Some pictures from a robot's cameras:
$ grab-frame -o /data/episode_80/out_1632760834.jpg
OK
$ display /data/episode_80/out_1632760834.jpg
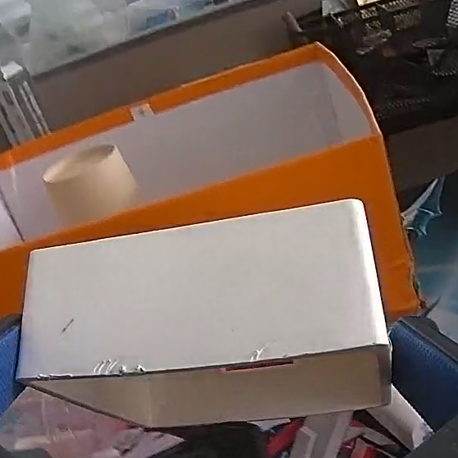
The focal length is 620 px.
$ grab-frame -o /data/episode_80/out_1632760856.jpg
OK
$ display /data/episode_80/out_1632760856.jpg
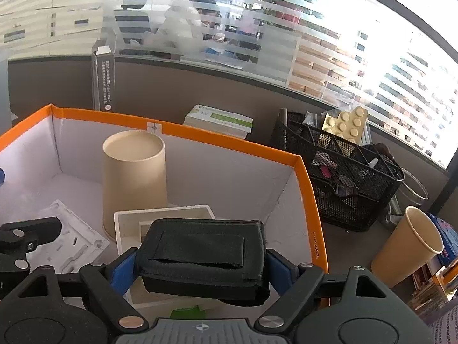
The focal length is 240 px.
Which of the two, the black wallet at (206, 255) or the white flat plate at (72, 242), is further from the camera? the white flat plate
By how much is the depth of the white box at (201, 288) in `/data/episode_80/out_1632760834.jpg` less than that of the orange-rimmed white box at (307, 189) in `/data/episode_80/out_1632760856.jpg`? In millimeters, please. 55 millimetres
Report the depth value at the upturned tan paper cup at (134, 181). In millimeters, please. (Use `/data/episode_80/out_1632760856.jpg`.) 188 millimetres
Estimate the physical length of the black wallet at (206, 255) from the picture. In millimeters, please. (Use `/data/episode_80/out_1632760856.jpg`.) 69 millimetres
